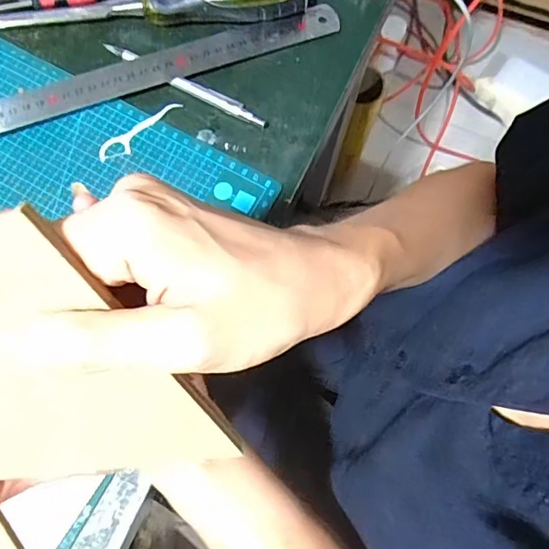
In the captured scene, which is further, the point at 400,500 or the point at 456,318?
the point at 456,318

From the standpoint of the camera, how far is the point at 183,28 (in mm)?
394

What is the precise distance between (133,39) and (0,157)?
0.457 ft

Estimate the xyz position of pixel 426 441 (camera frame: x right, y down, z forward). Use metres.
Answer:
(0.073, 0.080, 0.246)

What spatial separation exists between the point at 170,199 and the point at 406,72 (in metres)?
1.239

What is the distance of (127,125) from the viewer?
14.63 inches

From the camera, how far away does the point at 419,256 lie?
25.9 cm

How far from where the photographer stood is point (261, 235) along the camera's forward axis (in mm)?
189

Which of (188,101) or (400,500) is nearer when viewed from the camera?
(400,500)

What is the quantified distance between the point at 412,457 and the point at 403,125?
1075 mm

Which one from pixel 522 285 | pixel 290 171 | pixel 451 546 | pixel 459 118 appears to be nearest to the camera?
pixel 451 546

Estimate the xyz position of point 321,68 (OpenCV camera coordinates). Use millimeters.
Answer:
(37, -162, 392)

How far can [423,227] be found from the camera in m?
0.265

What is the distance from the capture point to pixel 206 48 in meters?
0.385

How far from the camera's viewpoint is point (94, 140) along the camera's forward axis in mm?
369

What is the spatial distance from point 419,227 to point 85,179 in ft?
0.783

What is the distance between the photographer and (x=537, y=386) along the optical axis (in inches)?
8.32

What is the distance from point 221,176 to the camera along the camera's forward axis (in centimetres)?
36.3

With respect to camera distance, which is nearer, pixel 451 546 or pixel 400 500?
pixel 451 546

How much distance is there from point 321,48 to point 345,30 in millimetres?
25

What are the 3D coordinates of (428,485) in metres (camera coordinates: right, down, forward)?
(0.070, 0.096, 0.234)

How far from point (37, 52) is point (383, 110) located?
934 mm

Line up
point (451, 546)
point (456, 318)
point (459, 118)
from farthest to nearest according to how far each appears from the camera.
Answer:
point (459, 118), point (456, 318), point (451, 546)
